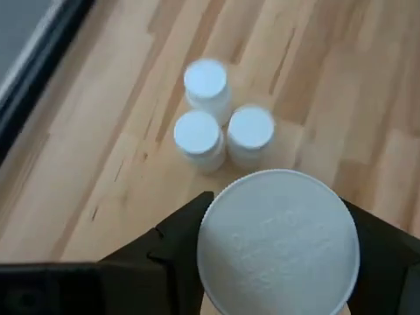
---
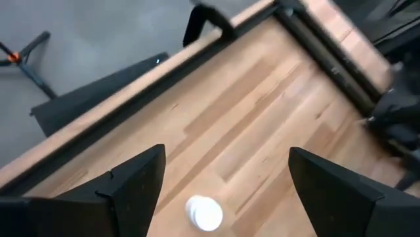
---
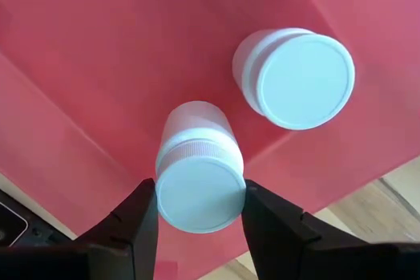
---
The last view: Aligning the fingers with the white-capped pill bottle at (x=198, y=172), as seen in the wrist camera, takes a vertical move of 1.2 cm up.
